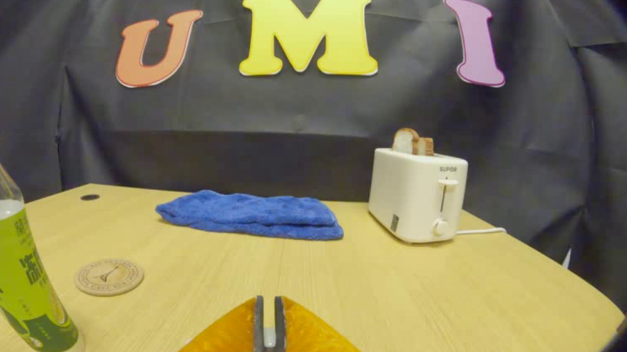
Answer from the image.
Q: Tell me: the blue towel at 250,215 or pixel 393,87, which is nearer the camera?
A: the blue towel at 250,215
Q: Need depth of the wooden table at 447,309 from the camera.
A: 0.237m
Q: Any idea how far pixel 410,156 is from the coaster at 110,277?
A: 0.493m
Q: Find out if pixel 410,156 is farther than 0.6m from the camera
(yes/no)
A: no
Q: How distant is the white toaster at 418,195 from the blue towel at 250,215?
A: 0.301m
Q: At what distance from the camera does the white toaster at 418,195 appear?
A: 0.417m
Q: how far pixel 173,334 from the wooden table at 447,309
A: 0.284m
